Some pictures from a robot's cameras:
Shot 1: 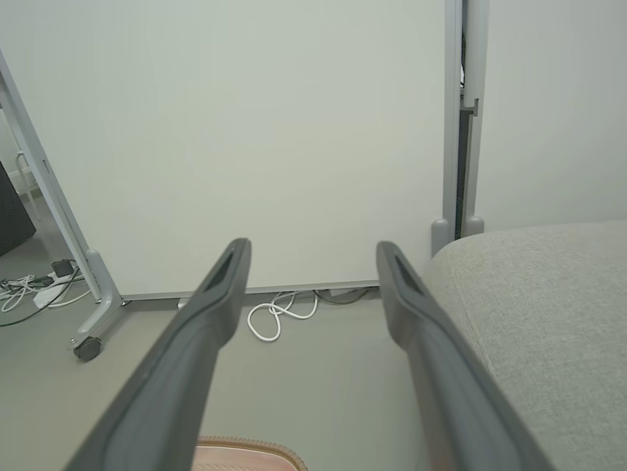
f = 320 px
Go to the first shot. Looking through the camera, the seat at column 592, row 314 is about 27.4 cm away.
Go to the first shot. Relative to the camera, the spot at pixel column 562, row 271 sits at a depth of 33.5 cm.
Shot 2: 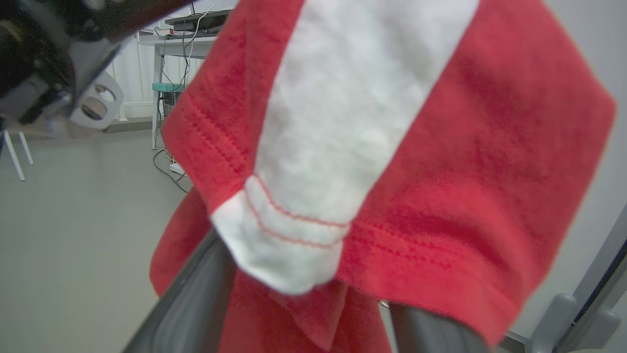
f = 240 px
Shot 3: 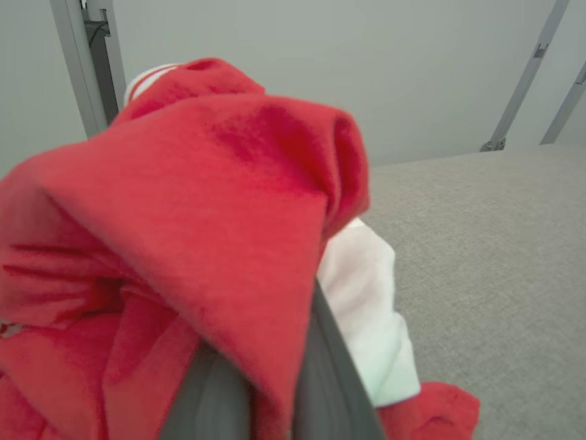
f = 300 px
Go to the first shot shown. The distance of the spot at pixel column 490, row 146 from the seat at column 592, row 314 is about 48.0 cm.
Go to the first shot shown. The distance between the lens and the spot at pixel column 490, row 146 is 66.0 cm.
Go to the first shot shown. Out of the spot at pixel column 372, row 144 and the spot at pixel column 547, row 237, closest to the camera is the spot at pixel column 547, row 237.
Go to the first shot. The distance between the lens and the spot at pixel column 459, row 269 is 40.7 cm.
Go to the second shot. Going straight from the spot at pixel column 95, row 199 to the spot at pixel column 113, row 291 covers 68.6 cm.
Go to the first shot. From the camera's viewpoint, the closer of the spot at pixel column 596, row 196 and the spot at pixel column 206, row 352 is the spot at pixel column 206, row 352.
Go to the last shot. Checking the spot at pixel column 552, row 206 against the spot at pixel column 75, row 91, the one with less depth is the spot at pixel column 552, row 206.
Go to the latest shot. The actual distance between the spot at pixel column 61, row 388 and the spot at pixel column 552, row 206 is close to 41.6 cm.
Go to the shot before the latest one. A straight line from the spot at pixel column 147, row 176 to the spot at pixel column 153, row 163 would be 23.3 cm long.
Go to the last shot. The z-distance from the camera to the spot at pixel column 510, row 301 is 20.2 cm.
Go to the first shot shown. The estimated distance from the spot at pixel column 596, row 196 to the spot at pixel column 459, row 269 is 52.7 cm.
